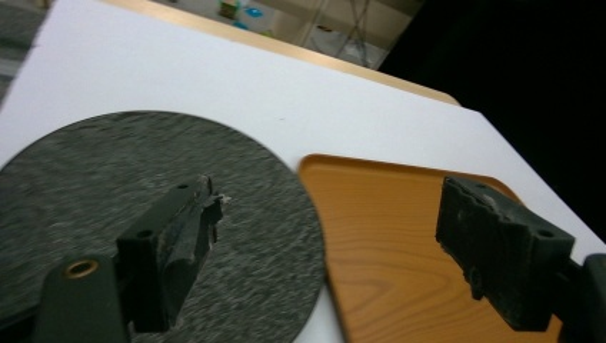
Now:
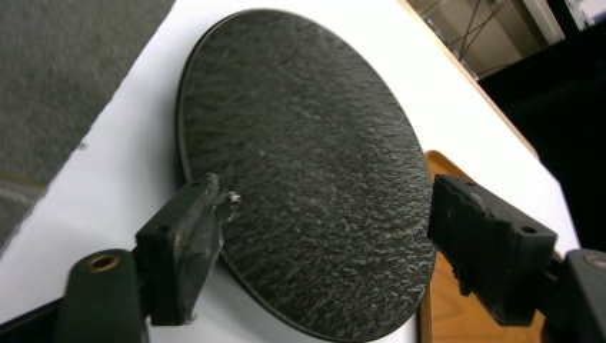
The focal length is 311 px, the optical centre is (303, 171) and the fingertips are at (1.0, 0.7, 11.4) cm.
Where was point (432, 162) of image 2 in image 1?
[314, 165]
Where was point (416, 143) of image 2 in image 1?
[279, 161]
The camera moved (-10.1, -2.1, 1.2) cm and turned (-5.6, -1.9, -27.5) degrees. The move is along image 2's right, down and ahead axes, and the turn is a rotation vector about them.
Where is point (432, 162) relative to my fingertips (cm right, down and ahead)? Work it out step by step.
Same point in image 1: (314, 165)
Lens distortion: small
Corrected for the turn = (314, 165) rotated by (5.6, 1.9, 27.5) degrees = (333, 144)
Parallax in x = 333 - 432 = -99 px
Pixels from centre = 333 - 303 = 30 px
Depth = (focal length * move right - pixels from centre * move ahead) / parallax = (311 * (-10.1) - 30 * 1.2) / (-99) = (-3141.1 - 36) / (-99) = -3177.1 / (-99) = 32.1 cm
Right of the camera = (x - centre x) * depth / focal length = (432 - 303) * 32.1 / 311 = 13.3 cm
Down from the camera = (y - centre y) * depth / focal length = (162 - 171) * 32.1 / 311 = -0.9 cm
Offset = (right, down, depth) - fingertips = (13.3, -0.9, 32.1) - (1.0, 0.7, 11.4) = (12.3, -1.6, 20.7) cm
Between the fingers? no
